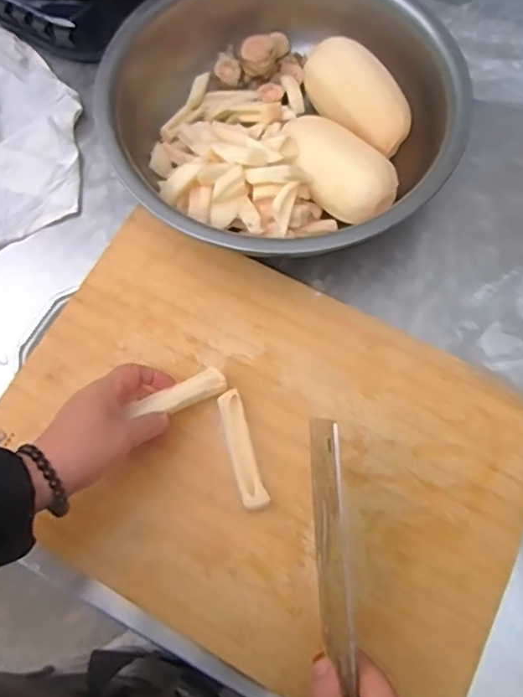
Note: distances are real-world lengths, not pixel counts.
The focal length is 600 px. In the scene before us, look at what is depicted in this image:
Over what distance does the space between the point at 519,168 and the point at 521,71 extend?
0.119m

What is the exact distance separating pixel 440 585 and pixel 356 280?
0.295 meters

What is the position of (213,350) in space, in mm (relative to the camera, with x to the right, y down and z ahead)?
(-46, 1, 584)

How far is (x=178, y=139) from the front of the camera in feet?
2.169

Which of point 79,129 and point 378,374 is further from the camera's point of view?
point 79,129

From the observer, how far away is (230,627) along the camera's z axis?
20.48 inches

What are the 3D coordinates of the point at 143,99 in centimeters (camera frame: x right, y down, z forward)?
(-13.3, -28.2, 65.7)

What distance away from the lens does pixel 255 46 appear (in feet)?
2.192

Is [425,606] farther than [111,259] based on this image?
No

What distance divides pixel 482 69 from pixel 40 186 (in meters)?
0.531

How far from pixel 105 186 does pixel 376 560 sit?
18.99 inches

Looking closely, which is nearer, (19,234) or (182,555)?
(182,555)

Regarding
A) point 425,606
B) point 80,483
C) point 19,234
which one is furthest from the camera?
point 19,234

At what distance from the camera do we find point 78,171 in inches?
26.40

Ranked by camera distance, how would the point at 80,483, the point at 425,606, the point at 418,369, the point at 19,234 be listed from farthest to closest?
the point at 19,234, the point at 418,369, the point at 425,606, the point at 80,483

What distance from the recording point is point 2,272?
0.654 metres

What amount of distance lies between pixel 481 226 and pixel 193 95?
36.0 cm

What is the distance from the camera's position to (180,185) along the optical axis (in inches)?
23.37

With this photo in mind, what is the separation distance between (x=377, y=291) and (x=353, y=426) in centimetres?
15.8

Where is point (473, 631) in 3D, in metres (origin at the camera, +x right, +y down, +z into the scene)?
(0.172, 0.227, 0.504)

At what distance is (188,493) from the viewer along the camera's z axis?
55.6 centimetres

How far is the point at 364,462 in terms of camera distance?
54.3cm

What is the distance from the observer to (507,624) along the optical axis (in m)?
0.543
